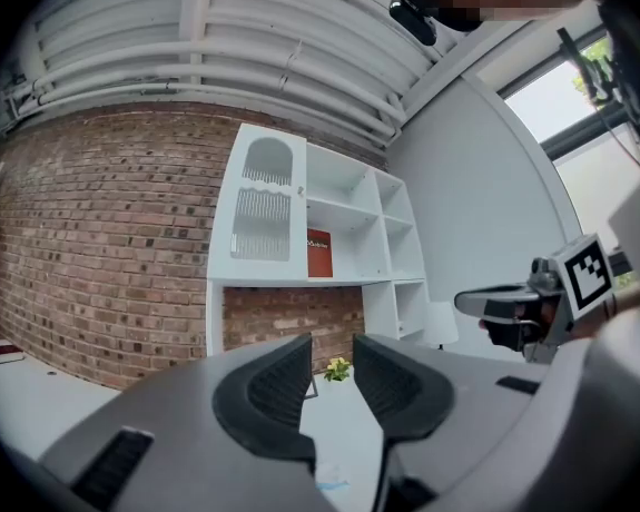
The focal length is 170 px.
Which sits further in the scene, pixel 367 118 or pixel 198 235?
pixel 367 118

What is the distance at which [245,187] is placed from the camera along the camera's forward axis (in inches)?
20.91

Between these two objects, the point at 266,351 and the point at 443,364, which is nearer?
the point at 443,364

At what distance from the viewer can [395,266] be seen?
3.323 ft

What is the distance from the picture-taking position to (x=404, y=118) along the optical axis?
1.068 metres

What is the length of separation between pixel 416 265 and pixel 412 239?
158 mm

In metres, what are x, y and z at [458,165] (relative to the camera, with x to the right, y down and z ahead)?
(1.034, -0.687, 0.938)

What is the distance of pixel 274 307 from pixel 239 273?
37.9 cm

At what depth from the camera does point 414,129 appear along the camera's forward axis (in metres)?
1.270

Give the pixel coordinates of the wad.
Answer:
[331, 486]

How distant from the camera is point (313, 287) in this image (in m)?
0.892

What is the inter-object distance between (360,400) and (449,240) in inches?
45.22

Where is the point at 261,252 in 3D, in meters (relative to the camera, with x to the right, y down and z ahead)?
(-0.182, -0.011, 0.506)

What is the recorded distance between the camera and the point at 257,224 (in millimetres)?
523

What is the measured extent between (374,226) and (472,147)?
3.463ft

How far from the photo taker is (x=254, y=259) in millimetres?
491

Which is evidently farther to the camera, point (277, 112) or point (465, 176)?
point (277, 112)

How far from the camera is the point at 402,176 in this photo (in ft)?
4.689
